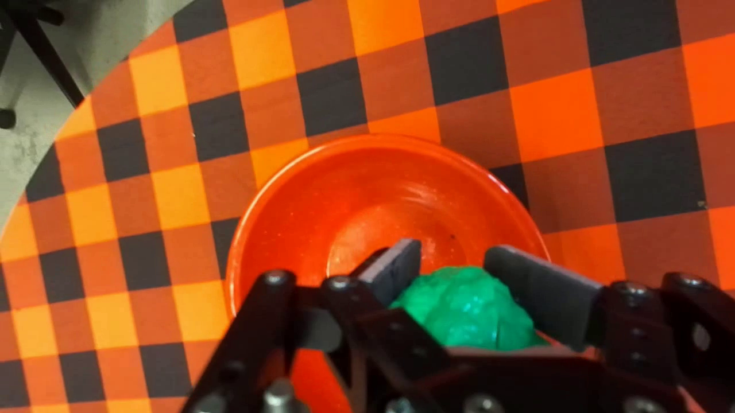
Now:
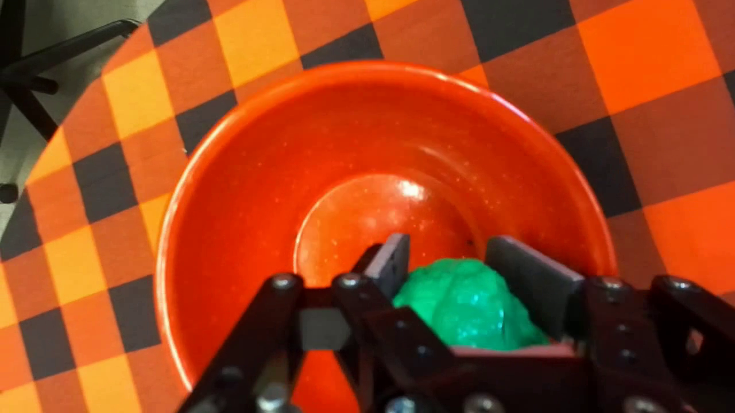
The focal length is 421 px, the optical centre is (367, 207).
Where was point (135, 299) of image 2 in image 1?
[140, 249]
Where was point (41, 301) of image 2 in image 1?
[59, 240]
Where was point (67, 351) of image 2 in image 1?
[79, 283]
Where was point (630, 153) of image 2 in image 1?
[532, 193]
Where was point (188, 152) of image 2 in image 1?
[196, 137]
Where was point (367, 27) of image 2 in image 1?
[352, 60]
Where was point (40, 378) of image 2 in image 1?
[54, 302]
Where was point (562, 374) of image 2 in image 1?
on the gripper
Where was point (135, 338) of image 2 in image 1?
[141, 280]
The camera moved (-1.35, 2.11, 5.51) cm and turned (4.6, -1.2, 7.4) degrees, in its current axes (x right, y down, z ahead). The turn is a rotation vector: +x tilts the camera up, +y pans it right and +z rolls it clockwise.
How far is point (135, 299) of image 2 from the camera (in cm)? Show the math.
In image 1: (140, 249)
Lens distortion: small
With the camera's turn undone = (140, 249) rotated by (-4.6, 1.2, -7.4) degrees = (158, 311)
Disparity in x = 158 - 135 = 23 px
Pixels from centre = 158 - 367 = -209 px
Depth = (focal length * move right - pixels from centre * move ahead) / disparity = (421 * (-1.35) - (-209) * 5.51) / 23 = (-568.35 - (-1151.59)) / 23 = 583.24 / 23 = 25.4 cm
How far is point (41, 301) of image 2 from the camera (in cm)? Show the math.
In image 1: (59, 240)
Lens distortion: small
With the camera's turn undone = (59, 240) rotated by (-4.6, 1.2, -7.4) degrees = (77, 312)
Disparity in x = 77 - 41 = 36 px
Pixels from centre = 77 - 367 = -290 px
Depth = (focal length * move right - pixels from centre * move ahead) / disparity = (421 * (-1.35) - (-290) * 5.51) / 36 = (-568.35 - (-1597.9)) / 36 = 1029.55 / 36 = 28.6 cm
